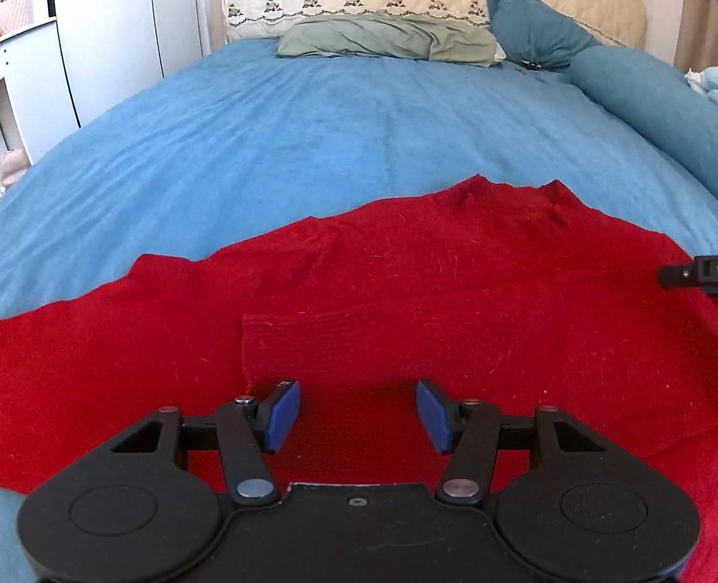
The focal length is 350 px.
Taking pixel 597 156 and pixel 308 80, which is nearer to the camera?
pixel 597 156

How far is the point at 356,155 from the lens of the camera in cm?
30.6

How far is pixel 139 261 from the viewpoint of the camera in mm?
197

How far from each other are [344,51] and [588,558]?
1021mm

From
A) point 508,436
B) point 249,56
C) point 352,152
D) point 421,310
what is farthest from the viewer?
point 249,56

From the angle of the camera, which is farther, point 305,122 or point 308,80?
point 308,80

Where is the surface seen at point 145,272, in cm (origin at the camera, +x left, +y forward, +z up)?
(13.5, 18.9, 1.4)

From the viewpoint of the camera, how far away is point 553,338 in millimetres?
160

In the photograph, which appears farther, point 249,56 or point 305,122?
point 249,56

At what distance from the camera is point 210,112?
420 millimetres

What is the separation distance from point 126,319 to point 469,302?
0.624 feet

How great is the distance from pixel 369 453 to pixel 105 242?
247 mm

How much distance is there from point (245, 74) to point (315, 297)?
66.3 centimetres

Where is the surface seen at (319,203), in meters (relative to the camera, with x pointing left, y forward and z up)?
(0.029, 0.247, 0.064)

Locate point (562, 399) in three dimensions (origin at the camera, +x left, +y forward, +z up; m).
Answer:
(-0.097, 0.138, -0.050)

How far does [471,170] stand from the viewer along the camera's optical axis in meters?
0.297

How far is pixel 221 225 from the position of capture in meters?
0.228

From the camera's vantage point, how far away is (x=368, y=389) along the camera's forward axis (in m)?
0.144

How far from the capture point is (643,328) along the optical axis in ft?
0.540

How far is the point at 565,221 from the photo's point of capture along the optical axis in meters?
0.236

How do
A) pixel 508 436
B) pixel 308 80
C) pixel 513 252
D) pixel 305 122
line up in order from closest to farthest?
pixel 508 436, pixel 513 252, pixel 305 122, pixel 308 80

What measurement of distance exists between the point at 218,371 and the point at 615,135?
0.701 meters

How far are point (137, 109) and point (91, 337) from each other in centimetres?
54.3
